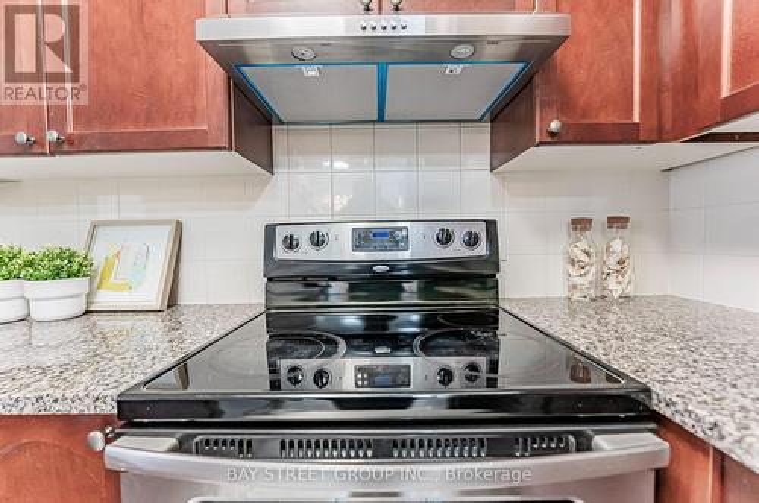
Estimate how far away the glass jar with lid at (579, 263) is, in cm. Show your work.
Edge pixels: (581, 217), (581, 299)
Physical size ≈ 24.7 cm
Size in the image = 299 - 217 = 82 px
Focal length ≈ 420 px
Depth = focal length * physical size / size in the image = 420 * 24.7 / 82 = 126.5 cm
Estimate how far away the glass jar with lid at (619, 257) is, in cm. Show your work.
Edge pixels: (617, 215), (616, 299)
Physical size ≈ 25.0 cm
Size in the image = sqrt((617 - 616)^2 + (299 - 215)^2) = 84 px
Depth = focal length * physical size / size in the image = 420 * 25.0 / 84 = 125.0 cm
